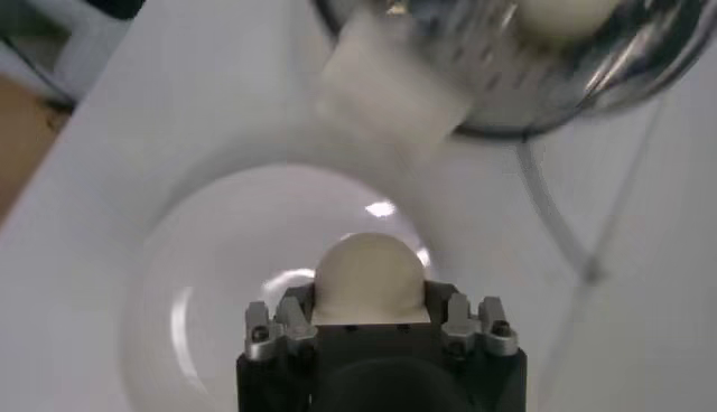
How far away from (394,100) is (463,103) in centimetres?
4.0

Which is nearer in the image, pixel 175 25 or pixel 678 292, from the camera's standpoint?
pixel 175 25

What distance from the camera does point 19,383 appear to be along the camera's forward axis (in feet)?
1.088

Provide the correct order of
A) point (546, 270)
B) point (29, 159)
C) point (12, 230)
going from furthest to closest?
1. point (29, 159)
2. point (546, 270)
3. point (12, 230)

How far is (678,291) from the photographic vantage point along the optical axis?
512mm

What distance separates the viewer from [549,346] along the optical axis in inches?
18.25

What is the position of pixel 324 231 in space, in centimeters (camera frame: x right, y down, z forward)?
(-4.0, 2.2, 39.2)

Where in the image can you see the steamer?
[627, 77]

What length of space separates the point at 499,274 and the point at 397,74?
0.321 metres

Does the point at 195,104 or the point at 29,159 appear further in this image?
the point at 29,159

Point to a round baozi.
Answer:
(371, 277)

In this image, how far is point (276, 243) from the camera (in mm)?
381

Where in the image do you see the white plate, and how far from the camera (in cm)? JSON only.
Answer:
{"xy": [235, 280], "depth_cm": 37.2}

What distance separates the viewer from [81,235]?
34.5 centimetres

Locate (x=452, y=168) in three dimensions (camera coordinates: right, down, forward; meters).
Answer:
(0.105, -0.049, 0.438)

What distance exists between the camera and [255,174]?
0.362 m

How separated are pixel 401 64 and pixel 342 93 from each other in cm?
4.1

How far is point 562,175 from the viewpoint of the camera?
1.559 ft

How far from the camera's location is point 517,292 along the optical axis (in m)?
0.455

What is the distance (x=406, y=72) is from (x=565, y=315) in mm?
408
